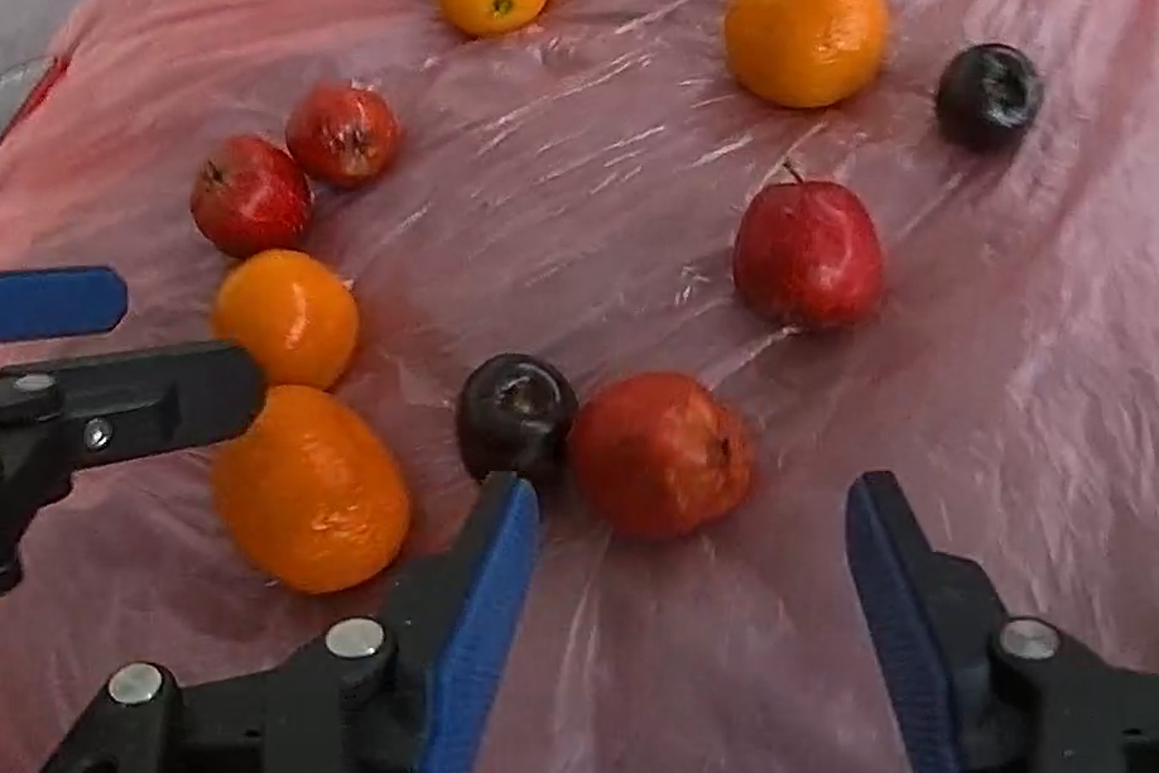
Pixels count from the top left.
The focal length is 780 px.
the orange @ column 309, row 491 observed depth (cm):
13.6
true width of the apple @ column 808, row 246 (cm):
3.2
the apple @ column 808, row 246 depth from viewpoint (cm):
15.3
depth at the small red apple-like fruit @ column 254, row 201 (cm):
18.5
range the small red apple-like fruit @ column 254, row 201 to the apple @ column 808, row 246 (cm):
14.5
